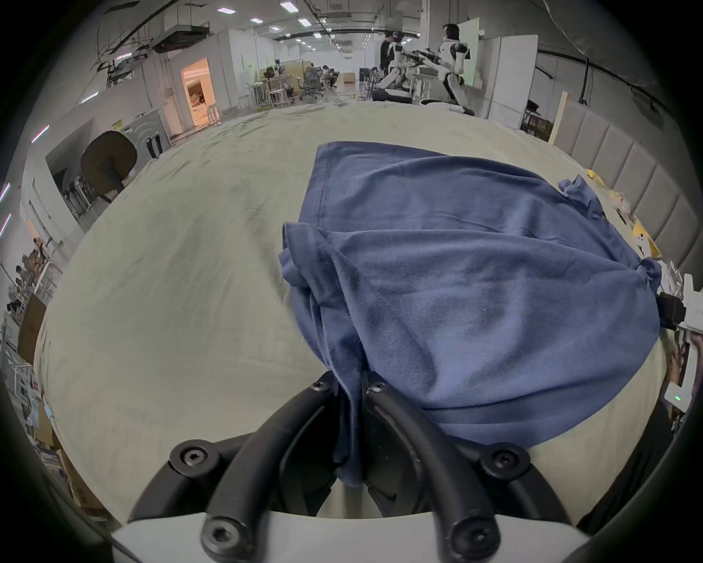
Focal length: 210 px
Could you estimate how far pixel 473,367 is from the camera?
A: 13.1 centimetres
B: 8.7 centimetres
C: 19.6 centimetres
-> B
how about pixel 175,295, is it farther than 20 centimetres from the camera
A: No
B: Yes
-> A
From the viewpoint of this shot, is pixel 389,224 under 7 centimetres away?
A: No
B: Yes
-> A
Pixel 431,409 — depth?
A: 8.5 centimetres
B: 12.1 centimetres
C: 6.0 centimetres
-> A
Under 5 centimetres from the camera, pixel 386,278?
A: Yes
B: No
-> B
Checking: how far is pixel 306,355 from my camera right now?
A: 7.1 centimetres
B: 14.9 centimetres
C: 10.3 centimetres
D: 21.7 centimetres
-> C
